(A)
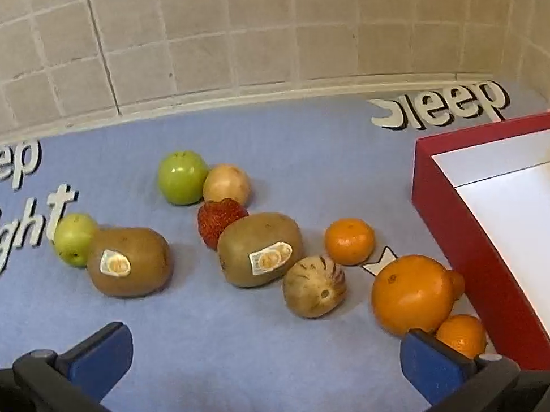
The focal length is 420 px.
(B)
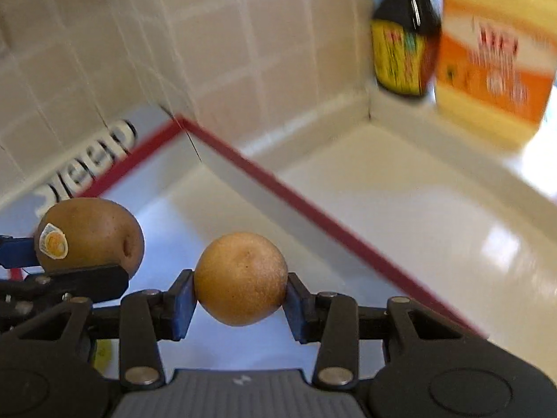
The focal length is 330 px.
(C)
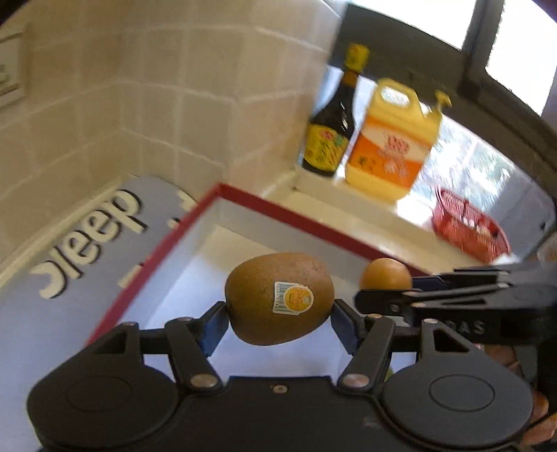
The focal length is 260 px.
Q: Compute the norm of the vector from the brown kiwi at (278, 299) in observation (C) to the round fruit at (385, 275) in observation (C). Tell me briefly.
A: 9.8 cm or so.
